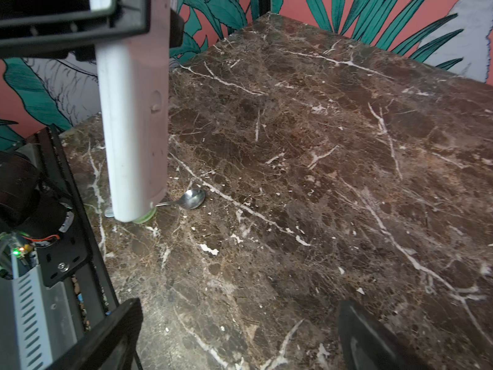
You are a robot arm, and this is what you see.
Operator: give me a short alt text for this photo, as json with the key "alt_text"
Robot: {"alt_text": "a spoon on a brown marble-look surface, partly hidden behind a white upright piece, with colourful leafy decor behind"}
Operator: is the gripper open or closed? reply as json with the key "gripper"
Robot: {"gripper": "open"}
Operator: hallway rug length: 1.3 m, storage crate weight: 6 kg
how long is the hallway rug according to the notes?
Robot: the hallway rug is 1.3 m long.
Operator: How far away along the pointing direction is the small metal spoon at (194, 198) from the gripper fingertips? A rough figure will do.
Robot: 24 centimetres or so.
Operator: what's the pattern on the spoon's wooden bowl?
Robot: the spoon's bowl isn't wooden, it's shiny silver metal.
